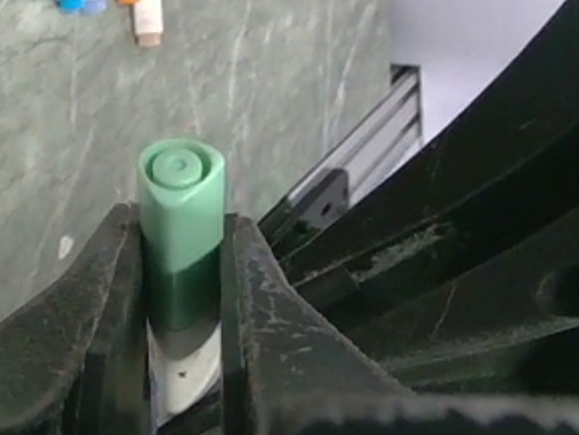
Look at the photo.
Q: I'm about to grab the green cap. How wide is it? Roughly is fine. Reply in plain English.
A: 1 cm, roughly.
Q: What's the distance to the green cap from the camera position? Roughly is fine. Reply in plain English.
A: It's 12 cm away.
